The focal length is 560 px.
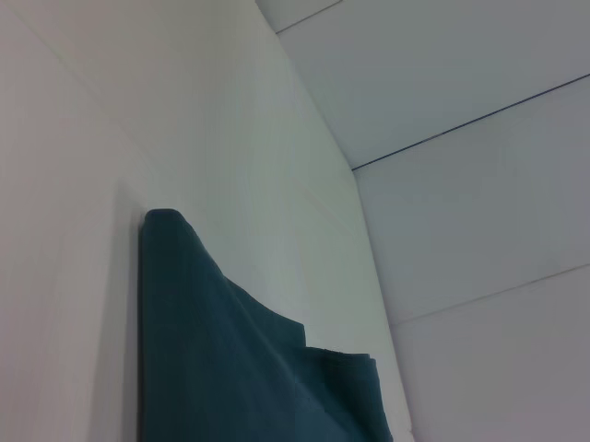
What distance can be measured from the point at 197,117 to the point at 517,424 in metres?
0.633

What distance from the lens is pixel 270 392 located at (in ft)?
1.024

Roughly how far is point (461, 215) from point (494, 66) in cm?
27.1

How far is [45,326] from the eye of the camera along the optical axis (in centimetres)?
24.2

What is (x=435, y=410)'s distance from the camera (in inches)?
34.31

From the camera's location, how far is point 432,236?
102.7 centimetres

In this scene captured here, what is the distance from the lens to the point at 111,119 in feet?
1.158

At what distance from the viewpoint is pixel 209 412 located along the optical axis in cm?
27.8

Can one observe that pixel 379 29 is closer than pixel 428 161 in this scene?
Yes

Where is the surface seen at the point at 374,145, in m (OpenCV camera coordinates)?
(0.176, -0.162, 1.150)

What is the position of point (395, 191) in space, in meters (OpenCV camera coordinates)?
(0.212, -0.066, 1.124)

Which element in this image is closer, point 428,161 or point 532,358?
point 532,358

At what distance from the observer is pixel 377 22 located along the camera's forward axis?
36.57 inches

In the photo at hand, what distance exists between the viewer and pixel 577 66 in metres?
1.021

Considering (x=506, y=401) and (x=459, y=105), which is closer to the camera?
(x=506, y=401)

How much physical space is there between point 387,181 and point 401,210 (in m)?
0.082

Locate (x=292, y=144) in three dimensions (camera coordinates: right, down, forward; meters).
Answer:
(0.005, -0.113, 0.785)

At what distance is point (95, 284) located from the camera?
282 millimetres

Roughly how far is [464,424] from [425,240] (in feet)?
1.080

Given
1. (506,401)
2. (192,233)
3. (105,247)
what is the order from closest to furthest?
(105,247)
(192,233)
(506,401)

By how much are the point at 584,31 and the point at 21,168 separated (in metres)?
0.990

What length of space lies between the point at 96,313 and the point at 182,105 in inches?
9.49

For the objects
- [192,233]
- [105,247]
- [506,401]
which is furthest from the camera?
[506,401]
